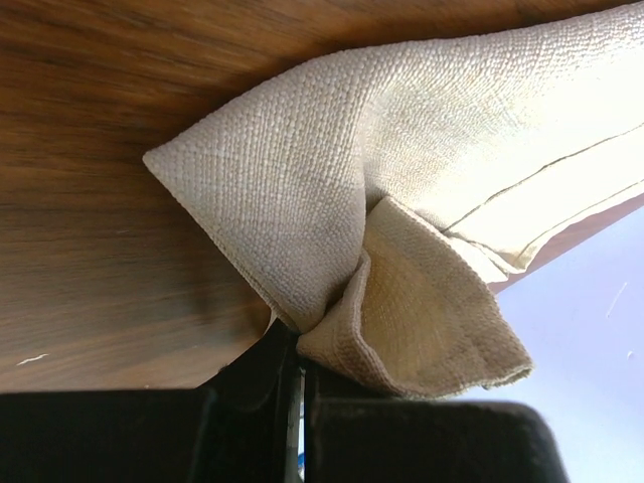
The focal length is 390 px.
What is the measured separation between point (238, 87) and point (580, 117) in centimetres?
9.9

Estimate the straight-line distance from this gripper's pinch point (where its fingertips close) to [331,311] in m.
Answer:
0.055

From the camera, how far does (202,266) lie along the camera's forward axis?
0.380 ft

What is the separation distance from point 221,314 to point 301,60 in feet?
0.376

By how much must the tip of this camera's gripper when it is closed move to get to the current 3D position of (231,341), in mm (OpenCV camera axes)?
(-41, 25, 50)

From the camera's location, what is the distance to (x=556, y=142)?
0.122m

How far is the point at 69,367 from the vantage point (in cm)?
13.7

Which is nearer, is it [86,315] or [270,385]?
[270,385]

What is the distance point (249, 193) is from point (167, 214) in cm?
2.6

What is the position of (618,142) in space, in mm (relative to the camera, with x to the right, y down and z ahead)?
(107, -38, 144)

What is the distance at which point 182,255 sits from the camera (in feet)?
0.345

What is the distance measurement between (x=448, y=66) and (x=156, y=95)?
0.171ft

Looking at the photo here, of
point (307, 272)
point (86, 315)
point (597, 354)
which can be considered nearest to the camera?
point (307, 272)

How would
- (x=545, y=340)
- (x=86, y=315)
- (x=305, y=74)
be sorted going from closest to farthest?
1. (x=305, y=74)
2. (x=86, y=315)
3. (x=545, y=340)

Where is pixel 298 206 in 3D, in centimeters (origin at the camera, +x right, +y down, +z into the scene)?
(-0.6, -0.8, 7.8)

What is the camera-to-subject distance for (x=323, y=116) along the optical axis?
2.72 inches

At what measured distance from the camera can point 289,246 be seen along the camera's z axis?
3.26 inches

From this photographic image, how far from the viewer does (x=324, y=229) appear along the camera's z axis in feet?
0.275

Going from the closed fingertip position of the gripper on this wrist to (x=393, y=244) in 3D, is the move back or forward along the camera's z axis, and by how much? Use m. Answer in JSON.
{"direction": "back", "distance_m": 0.045}

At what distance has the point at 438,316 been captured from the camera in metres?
0.091

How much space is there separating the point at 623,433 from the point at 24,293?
76.6 cm

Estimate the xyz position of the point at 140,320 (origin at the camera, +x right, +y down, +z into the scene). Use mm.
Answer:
(-62, 25, 129)

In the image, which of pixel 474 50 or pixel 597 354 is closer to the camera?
pixel 474 50

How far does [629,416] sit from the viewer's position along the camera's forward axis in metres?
0.579

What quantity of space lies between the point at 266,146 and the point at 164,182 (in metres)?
0.019

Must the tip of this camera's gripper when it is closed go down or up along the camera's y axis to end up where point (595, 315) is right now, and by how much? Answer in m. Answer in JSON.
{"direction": "down", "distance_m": 0.085}
